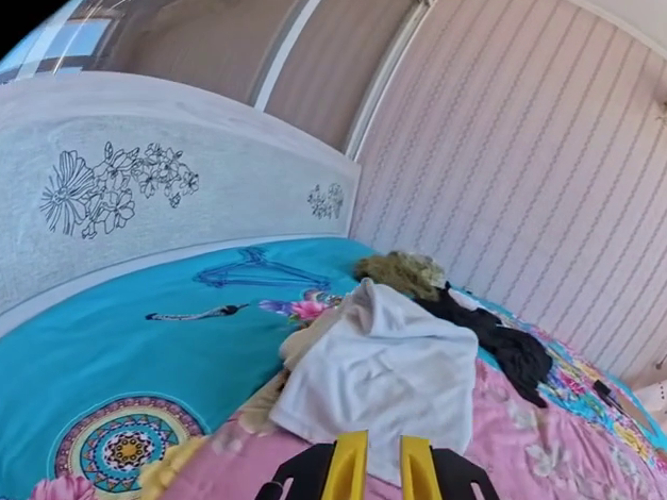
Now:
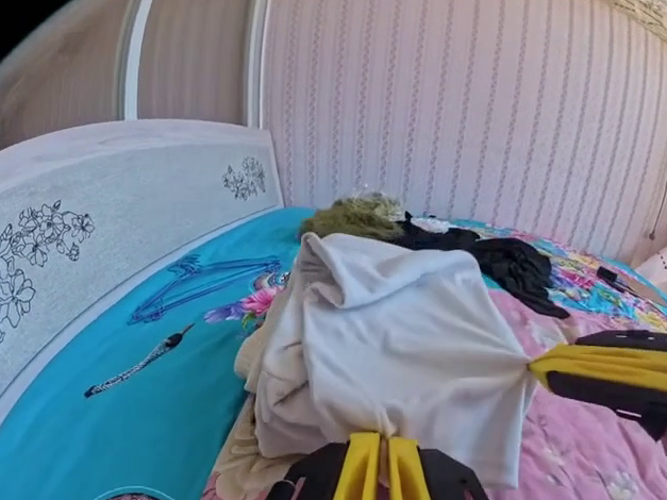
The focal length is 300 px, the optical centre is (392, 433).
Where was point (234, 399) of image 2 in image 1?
[268, 370]
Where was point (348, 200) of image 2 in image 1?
[403, 254]
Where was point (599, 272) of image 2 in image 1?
[595, 384]
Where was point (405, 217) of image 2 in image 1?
[445, 286]
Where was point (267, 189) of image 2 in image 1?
[340, 217]
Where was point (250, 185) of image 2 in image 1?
[328, 208]
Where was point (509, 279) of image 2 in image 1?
[509, 364]
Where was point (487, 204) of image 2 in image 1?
[519, 298]
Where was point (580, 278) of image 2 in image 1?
[575, 383]
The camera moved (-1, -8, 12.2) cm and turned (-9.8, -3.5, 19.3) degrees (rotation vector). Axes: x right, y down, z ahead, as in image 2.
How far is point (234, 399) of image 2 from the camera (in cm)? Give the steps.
Same point in image 1: (268, 370)
Lens distortion: too large to triangulate
Depth by eye ≈ 41.9 cm
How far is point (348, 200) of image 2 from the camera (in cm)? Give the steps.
Same point in image 1: (403, 254)
Lens distortion: too large to triangulate
Depth by eye ≈ 109.5 cm
